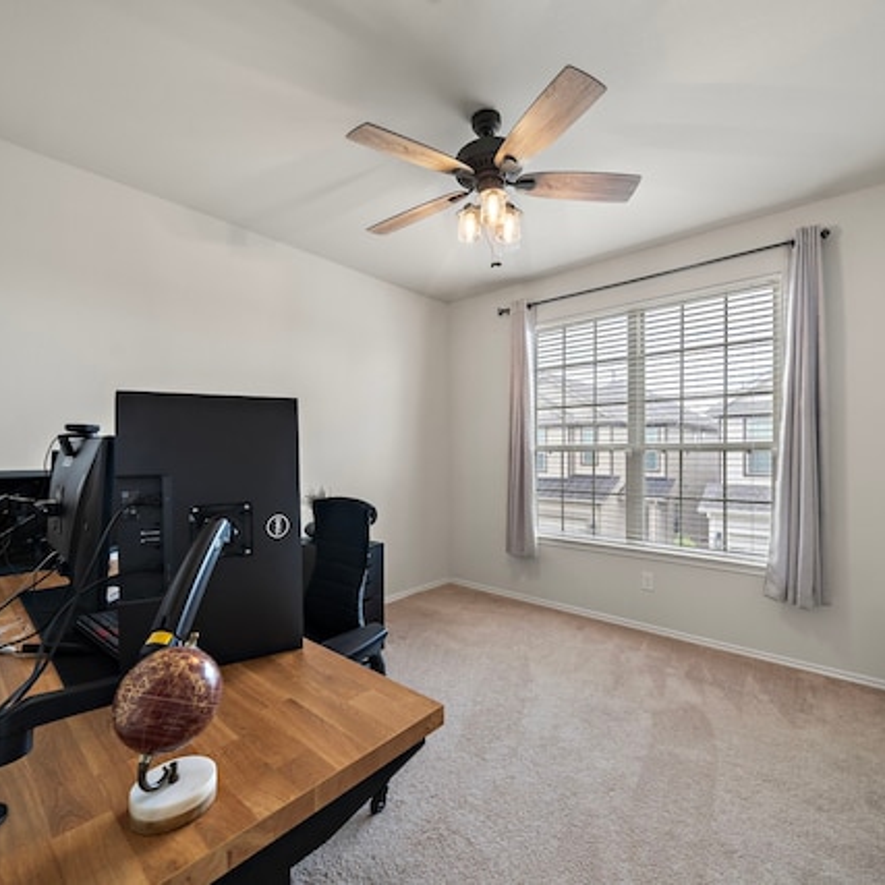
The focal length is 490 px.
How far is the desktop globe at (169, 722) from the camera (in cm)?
66.0
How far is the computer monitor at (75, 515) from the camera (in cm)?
102.1
